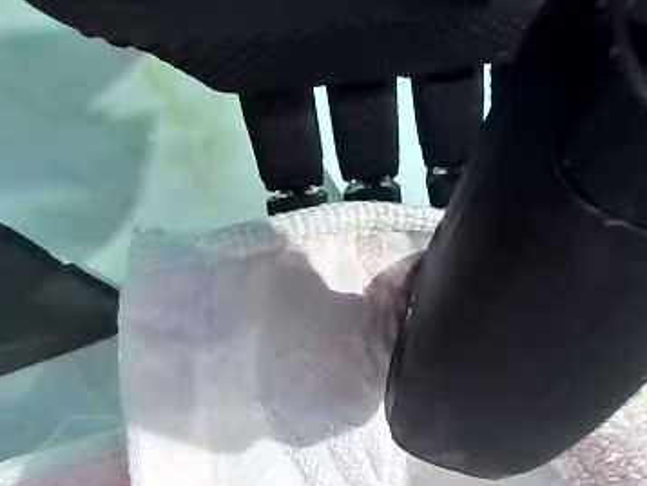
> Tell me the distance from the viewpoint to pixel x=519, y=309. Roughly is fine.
0.06m.
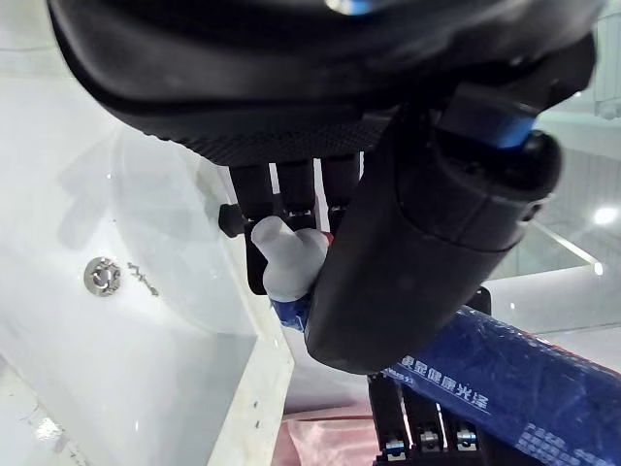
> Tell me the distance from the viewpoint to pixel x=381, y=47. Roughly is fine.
0.04m.
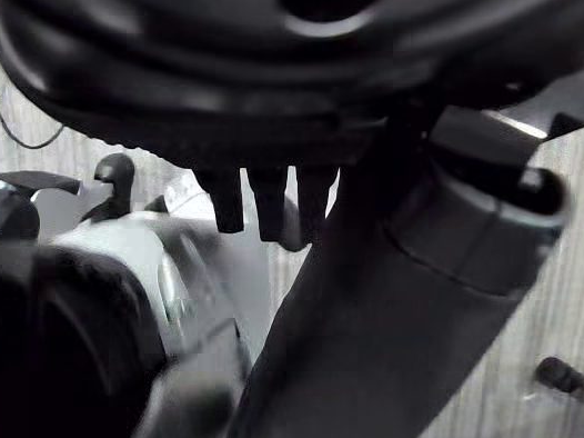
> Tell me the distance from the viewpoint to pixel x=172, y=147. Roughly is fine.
0.07m.
